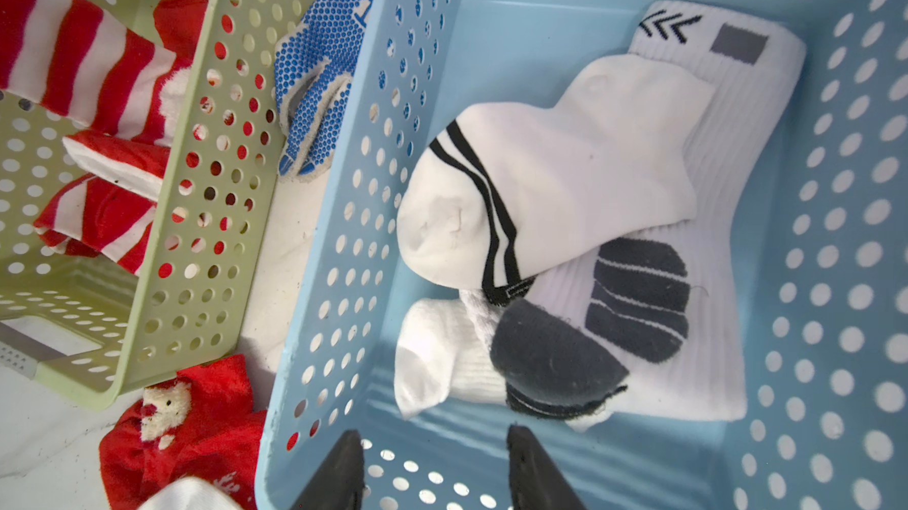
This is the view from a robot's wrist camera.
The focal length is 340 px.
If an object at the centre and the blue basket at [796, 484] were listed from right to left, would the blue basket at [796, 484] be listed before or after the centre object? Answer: before
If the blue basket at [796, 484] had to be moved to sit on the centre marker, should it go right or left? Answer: left
